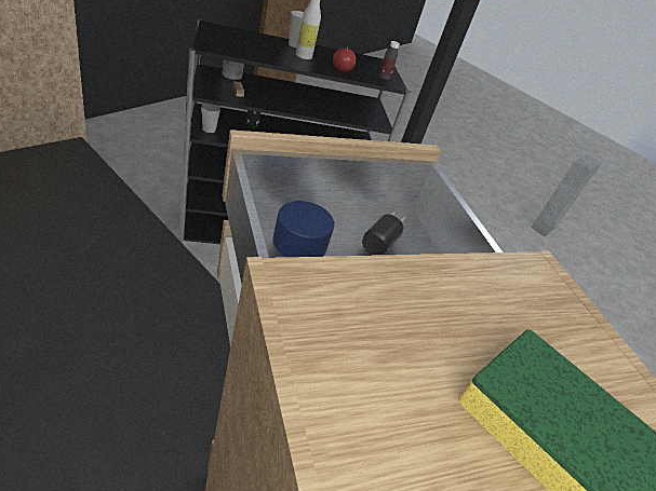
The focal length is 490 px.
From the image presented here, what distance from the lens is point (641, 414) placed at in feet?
1.042

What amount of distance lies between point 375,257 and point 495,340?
105 mm

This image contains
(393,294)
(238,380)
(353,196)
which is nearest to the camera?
(393,294)

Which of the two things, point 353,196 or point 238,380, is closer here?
point 238,380

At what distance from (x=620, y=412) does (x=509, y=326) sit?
0.090m

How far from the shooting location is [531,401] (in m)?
0.269

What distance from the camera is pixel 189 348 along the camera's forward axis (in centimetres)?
85.0

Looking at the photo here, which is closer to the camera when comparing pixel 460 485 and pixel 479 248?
pixel 460 485

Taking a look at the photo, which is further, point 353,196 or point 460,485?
point 353,196

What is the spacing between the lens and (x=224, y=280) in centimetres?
54.6

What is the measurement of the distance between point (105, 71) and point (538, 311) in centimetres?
263.3

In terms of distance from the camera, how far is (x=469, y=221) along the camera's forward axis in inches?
19.78

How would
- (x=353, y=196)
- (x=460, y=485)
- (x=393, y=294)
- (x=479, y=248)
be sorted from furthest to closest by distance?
(x=353, y=196) → (x=479, y=248) → (x=393, y=294) → (x=460, y=485)

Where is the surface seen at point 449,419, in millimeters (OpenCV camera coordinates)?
(70, 101, 280)

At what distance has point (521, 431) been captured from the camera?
0.262m

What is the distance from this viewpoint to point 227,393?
0.425 metres

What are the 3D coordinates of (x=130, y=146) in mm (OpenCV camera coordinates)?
(-995, -500, 2454)

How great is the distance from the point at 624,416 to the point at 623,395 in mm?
58

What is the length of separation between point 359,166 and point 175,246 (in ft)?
1.994

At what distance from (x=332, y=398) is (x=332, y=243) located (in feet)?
0.867

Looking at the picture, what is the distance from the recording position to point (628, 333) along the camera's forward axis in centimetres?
228.6

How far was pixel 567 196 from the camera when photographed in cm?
258.5

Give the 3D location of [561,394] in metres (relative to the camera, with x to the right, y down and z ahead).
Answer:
(0.135, 0.086, 0.278)
